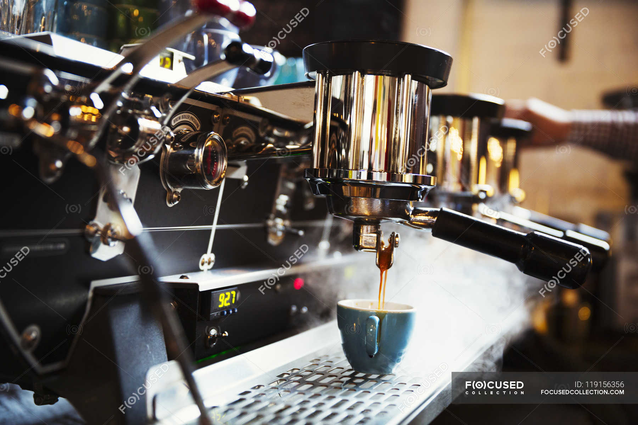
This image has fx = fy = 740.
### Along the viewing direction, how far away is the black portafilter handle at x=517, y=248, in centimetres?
That's 57.7 cm.

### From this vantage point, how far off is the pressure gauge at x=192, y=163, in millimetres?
I'd estimate 592 mm.

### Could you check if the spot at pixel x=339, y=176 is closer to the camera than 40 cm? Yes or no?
No

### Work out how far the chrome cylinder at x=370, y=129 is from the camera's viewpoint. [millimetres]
Close to 583 mm.

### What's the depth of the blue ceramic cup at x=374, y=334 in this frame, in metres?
The camera is 0.644 m from the blue ceramic cup at x=374, y=334.

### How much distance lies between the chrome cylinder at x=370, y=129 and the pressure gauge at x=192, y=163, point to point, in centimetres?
Estimated: 14.5 cm.

